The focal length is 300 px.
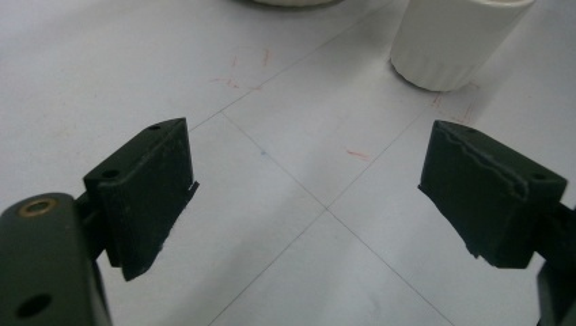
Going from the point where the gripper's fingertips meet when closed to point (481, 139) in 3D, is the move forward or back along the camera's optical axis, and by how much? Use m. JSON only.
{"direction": "back", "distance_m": 0.026}

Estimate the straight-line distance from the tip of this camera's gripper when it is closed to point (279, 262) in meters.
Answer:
0.067

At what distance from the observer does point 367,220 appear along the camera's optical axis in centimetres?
16.1

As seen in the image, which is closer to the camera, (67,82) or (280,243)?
(280,243)

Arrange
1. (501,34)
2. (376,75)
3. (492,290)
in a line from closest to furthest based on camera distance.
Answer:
(492,290)
(501,34)
(376,75)

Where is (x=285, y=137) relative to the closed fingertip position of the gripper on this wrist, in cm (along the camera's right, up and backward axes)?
(-0.6, 1.1, -7.8)

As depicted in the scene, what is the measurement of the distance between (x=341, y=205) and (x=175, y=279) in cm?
9.2

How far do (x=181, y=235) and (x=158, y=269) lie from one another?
1.8 centimetres

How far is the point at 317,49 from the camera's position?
0.230m

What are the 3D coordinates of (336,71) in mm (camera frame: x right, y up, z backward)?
(36, 69, -220)

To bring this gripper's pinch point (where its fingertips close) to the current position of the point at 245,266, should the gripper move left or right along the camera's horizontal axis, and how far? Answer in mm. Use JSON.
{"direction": "left", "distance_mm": 26}

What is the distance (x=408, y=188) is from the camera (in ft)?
0.566

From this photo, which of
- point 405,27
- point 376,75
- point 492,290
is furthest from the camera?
point 376,75

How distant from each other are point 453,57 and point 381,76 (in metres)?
0.050

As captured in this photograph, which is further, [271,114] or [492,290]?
[271,114]

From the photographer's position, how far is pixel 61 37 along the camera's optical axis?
217 mm

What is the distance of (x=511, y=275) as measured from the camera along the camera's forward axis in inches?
5.92

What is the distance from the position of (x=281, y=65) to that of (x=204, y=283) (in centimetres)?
15.5

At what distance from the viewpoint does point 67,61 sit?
20.5 centimetres

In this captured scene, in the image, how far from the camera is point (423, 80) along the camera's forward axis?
20.3cm

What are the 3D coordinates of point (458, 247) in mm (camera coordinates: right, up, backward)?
(91, -45, -156)

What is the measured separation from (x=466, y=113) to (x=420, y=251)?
11.1cm

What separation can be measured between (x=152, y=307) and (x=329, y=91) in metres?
0.165

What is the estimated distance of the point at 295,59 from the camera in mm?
223

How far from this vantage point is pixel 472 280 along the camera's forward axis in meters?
0.148

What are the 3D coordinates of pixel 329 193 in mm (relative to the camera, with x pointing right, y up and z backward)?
(23, -17, -167)

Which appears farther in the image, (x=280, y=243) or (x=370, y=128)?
(x=370, y=128)
